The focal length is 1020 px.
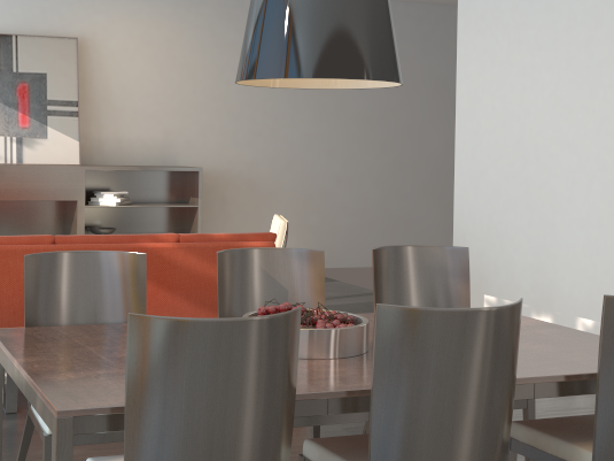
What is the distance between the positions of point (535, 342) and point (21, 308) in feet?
10.3

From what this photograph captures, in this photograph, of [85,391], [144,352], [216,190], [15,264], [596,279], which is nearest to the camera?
[144,352]

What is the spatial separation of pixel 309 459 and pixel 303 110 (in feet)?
28.6

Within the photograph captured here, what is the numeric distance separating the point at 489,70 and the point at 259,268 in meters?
4.34

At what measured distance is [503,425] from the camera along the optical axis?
2.98 metres

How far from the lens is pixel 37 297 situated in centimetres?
378

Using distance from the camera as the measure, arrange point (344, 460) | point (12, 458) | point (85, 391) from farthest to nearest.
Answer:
point (12, 458)
point (344, 460)
point (85, 391)

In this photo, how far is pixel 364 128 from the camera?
474 inches

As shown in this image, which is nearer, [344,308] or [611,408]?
[611,408]

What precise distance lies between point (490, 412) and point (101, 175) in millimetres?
8172

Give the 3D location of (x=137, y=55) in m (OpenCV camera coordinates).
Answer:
(-1.83, -1.88, 10.77)

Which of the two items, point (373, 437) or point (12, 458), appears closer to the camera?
point (373, 437)

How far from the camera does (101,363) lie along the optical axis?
10.2 ft

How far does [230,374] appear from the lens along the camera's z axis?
8.28 feet

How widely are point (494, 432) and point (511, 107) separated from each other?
517 centimetres

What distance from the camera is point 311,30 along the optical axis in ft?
10.5

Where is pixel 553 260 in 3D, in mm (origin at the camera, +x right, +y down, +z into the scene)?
(1720, 200, 7426)

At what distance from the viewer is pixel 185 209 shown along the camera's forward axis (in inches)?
428

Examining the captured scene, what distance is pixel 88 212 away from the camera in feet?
34.6

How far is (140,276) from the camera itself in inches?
154

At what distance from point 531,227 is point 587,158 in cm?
76

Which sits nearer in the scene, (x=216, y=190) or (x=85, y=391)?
(x=85, y=391)

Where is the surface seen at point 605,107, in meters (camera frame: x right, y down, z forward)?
(1.95, -0.82, 6.91)
